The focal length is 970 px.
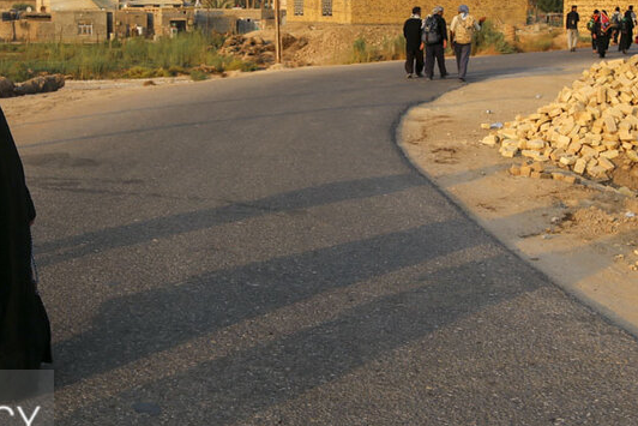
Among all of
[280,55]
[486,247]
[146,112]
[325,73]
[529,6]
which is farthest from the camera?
[529,6]

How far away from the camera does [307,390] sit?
4.57 m

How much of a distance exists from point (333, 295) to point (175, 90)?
17299 mm

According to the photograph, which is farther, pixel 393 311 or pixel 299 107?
pixel 299 107

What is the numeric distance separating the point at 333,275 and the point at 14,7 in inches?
2913

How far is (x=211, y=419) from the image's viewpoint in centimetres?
421

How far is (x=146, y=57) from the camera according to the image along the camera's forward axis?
3460cm

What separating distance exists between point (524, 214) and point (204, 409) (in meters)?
5.46

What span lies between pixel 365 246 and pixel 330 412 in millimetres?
3191

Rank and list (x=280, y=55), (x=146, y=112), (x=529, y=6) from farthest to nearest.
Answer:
(x=529, y=6) > (x=280, y=55) > (x=146, y=112)

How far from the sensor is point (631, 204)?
9382 millimetres

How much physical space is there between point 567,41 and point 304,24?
1578cm

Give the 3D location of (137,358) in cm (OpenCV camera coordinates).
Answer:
(-91, 72, 490)

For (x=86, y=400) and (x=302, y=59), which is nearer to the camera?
(x=86, y=400)

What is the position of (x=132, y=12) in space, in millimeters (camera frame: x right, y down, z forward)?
(-12236, -13141, 62458)

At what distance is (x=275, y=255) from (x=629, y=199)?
4.25 meters

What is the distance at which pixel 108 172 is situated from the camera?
10.5 meters

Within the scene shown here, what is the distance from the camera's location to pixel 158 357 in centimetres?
491

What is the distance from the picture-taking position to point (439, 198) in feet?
31.1

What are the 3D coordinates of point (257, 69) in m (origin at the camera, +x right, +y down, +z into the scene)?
(-2.22, -5.18, 34.50)

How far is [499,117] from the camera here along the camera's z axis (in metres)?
15.6

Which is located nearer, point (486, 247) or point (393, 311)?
point (393, 311)

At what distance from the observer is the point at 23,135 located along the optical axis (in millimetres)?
14218
